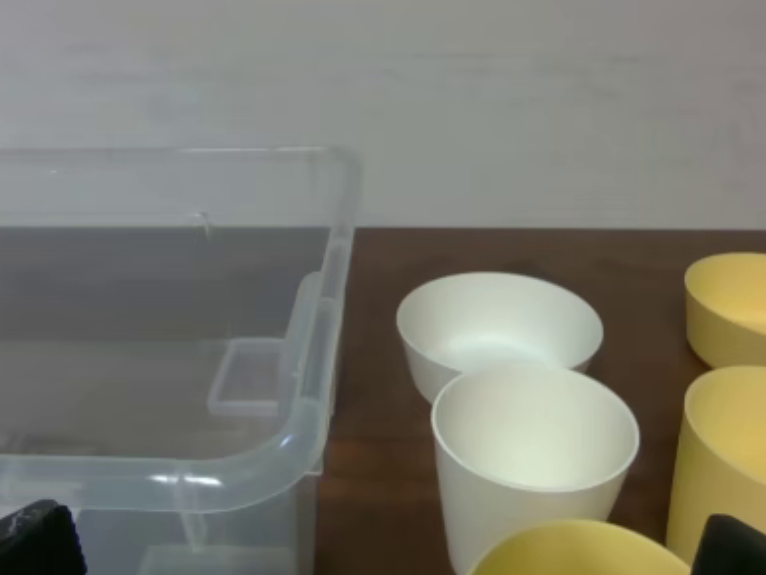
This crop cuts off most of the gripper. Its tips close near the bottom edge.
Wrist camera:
Question for the scene: gripper goes 600mm ahead in its facing direction — is the white cup @ (x=483, y=320) still beyond it? (yes/no)
Answer: No
What lateral correction lines the TCP up with the white cup @ (x=483, y=320)?
Answer: Right 69mm
